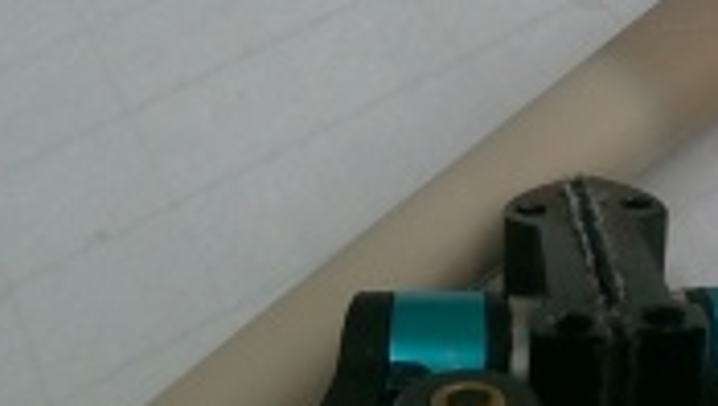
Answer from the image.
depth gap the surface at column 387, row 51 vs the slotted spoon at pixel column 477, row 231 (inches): 1.6
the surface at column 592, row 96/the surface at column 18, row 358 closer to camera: surface at column 592, row 96
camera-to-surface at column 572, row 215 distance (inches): 3.3
